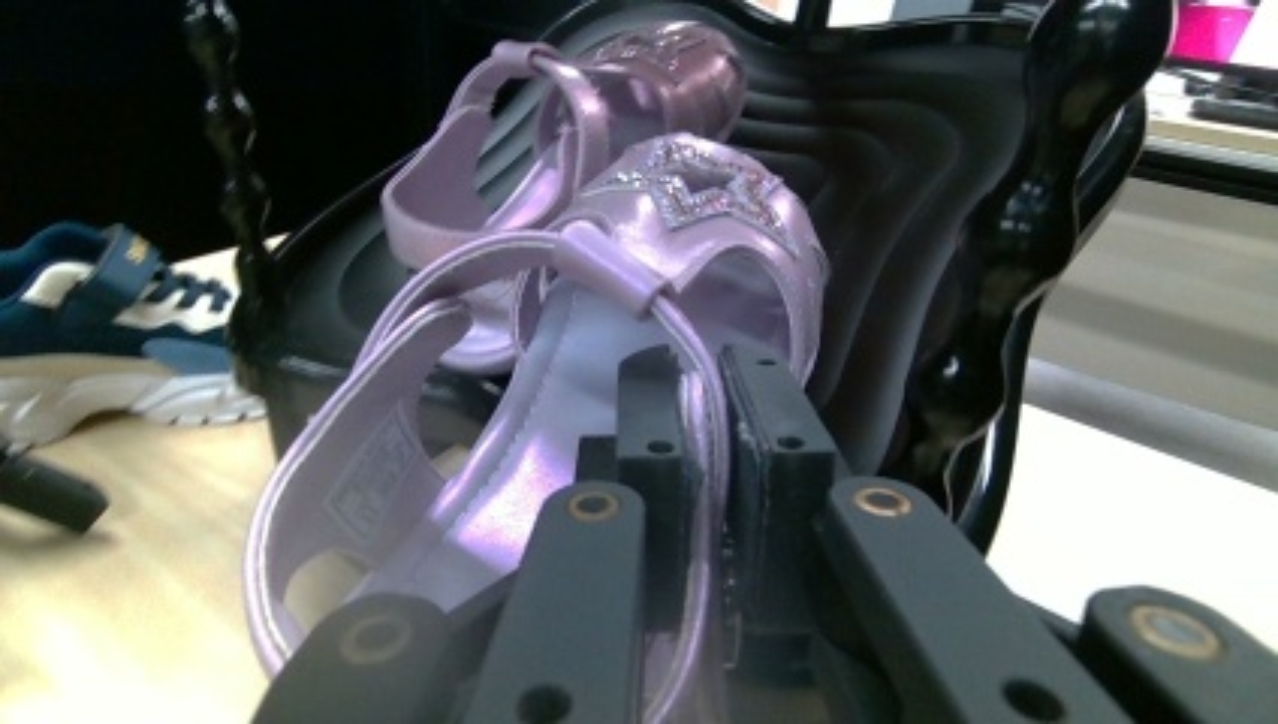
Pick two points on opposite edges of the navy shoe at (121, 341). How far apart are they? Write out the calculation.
Actual span ~ 9.6 cm
Edge pixels: (107, 230), (131, 412)
Span in the image = sqrt((131 - 107)**2 + (412 - 230)**2) = 184 px
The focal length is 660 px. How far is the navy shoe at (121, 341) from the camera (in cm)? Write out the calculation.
Depth = focal length * actual span / span in the image = 660 * 9.6 / 184 = 34.4 cm
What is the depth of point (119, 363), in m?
0.330
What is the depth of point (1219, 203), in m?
1.191
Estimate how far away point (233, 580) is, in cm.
27.0
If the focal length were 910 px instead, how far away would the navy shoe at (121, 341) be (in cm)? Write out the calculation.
Depth = focal length * actual span / span in the image = 910 * 9.6 / 184 = 47.5 cm
